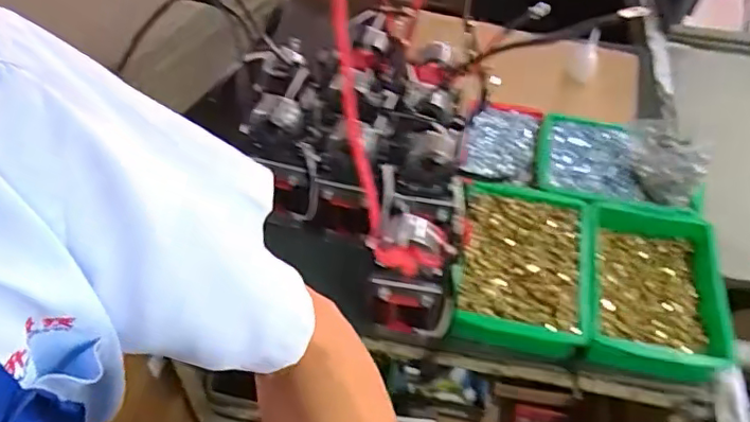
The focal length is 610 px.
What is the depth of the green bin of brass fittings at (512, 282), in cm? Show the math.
Edge pixels: (522, 186), (522, 354)
Actual size ≈ 23.8 cm
Size in pixels = 354 − 186 = 168 px
Distance = focal length × actual size / size in pixels = 610 × 23.8 / 168 = 86.4 cm
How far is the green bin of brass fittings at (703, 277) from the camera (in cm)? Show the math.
Edge pixels: (659, 211), (659, 377)
Actual size ≈ 23.3 cm
Size in pixels = 377 − 211 = 166 px
Distance = focal length × actual size / size in pixels = 610 × 23.3 / 166 = 85.6 cm
